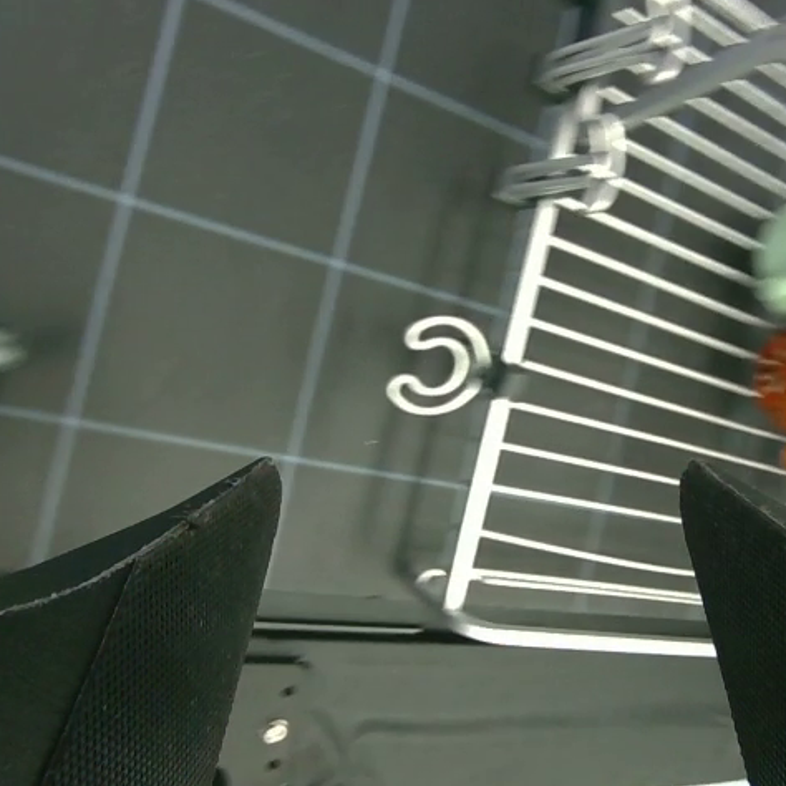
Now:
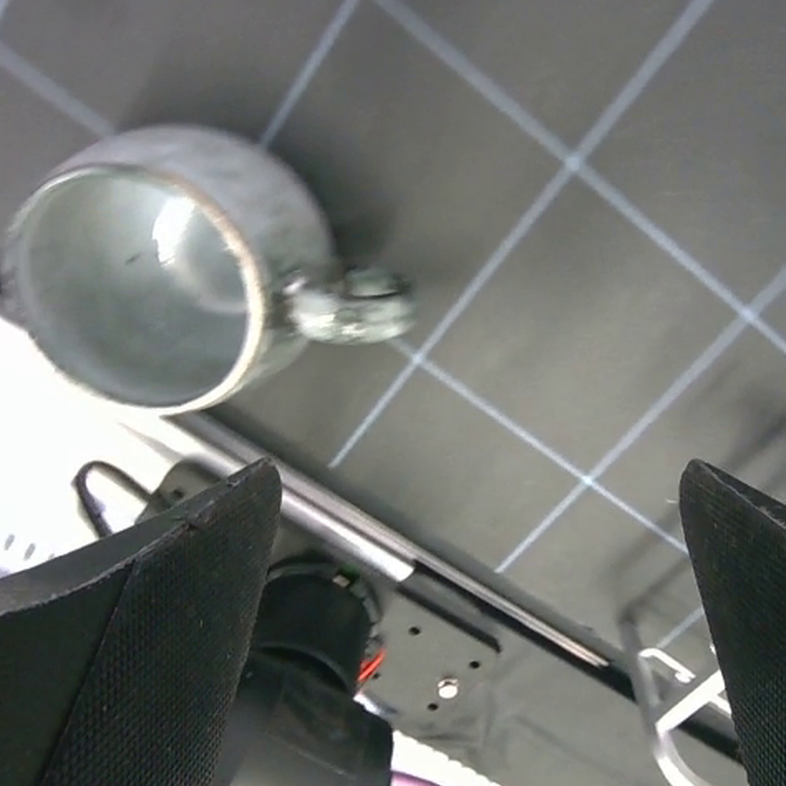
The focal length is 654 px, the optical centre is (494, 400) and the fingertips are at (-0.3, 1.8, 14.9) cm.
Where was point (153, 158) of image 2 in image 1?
out of view
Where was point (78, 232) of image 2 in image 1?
out of view
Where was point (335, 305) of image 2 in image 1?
out of view
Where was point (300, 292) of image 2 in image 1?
out of view
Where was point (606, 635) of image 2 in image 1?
[394, 595]
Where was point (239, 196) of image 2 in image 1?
out of view
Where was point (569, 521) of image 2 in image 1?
[299, 505]
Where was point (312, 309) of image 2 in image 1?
out of view
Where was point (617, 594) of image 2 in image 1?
[380, 549]
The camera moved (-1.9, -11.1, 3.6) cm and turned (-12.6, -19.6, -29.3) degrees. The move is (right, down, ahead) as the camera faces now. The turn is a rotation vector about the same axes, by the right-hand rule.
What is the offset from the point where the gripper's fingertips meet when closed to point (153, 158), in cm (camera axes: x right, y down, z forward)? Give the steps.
In image 1: out of view, so can't triangulate
Depth by eye ~ 19.1 cm
Right of the camera ~ -10.1 cm
Down from the camera ~ -7.2 cm
From the fingertips = (right, down, depth) - fingertips = (-10.1, -7.2, 19.1) - (-0.3, 1.8, 14.9) = (-9.8, -9.0, 4.2) cm
Would closing now pinch that exact spot? no
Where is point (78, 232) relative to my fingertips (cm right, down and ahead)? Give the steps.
In image 1: out of view, so can't triangulate
Depth by eye ~ 22.6 cm
Right of the camera ~ -14.6 cm
Down from the camera ~ -5.9 cm
From the fingertips = (right, down, depth) - fingertips = (-14.6, -5.9, 22.6) - (-0.3, 1.8, 14.9) = (-14.3, -7.7, 7.7) cm
Would closing now pinch that exact spot? no
